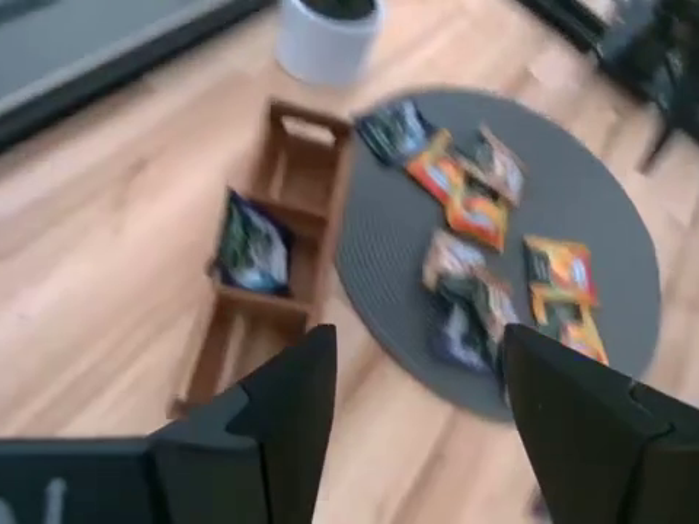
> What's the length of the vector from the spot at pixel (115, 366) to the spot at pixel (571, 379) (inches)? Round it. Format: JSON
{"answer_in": 12}
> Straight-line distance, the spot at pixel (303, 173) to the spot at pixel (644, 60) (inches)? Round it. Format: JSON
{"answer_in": 20}
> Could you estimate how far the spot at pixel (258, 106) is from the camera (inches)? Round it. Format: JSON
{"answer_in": 18}
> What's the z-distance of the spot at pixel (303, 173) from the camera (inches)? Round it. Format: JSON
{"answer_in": 16}
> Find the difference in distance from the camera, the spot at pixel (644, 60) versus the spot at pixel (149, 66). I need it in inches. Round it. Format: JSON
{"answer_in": 7}
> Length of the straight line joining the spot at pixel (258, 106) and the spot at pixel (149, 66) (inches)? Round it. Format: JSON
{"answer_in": 4}
